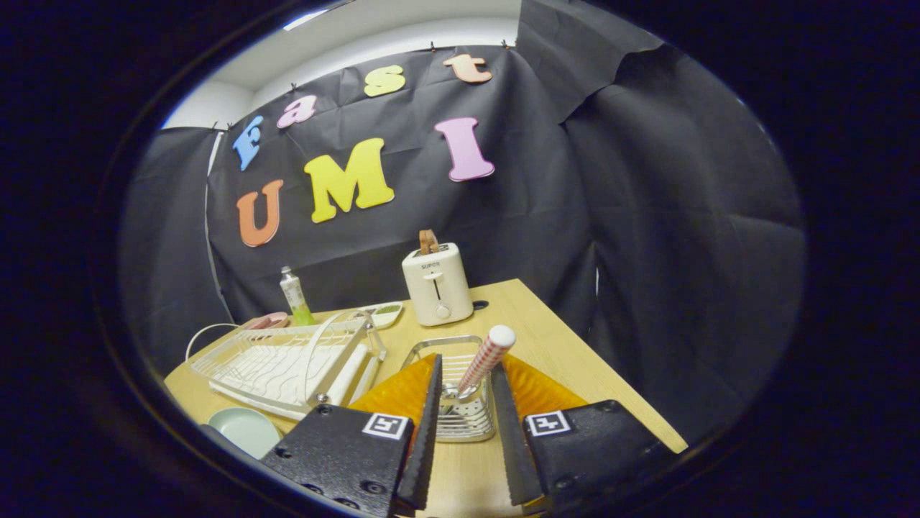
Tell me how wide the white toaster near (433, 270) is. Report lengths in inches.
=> Roughly 4.6 inches.
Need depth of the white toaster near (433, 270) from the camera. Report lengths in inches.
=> Roughly 17.3 inches.
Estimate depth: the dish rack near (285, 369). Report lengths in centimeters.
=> Roughly 28.1 centimeters.
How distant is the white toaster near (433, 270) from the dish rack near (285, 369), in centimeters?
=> Roughly 37.5 centimeters.
